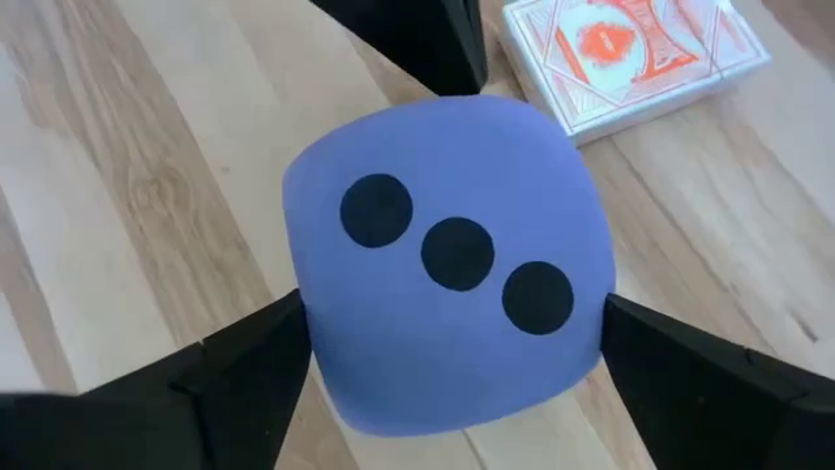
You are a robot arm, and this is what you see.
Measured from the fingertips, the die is 1.7 centimetres away.
